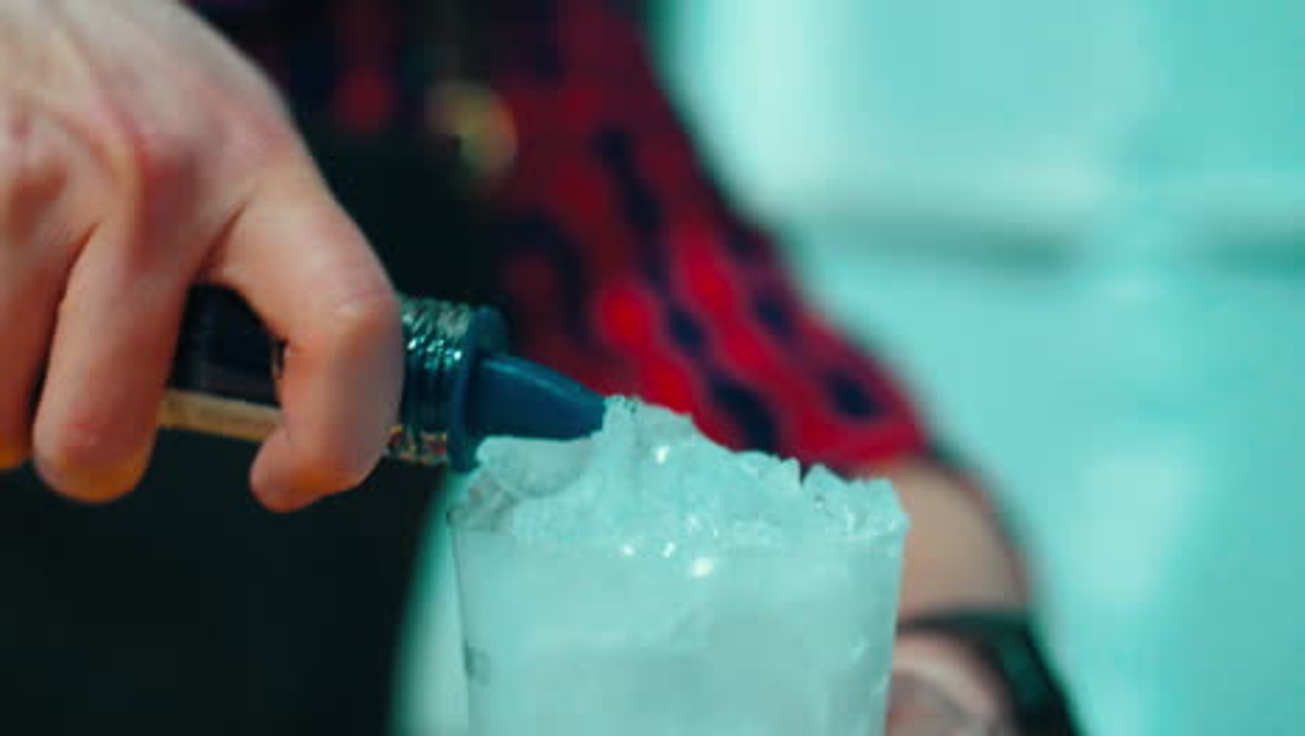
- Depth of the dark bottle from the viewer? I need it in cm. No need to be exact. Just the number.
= 32
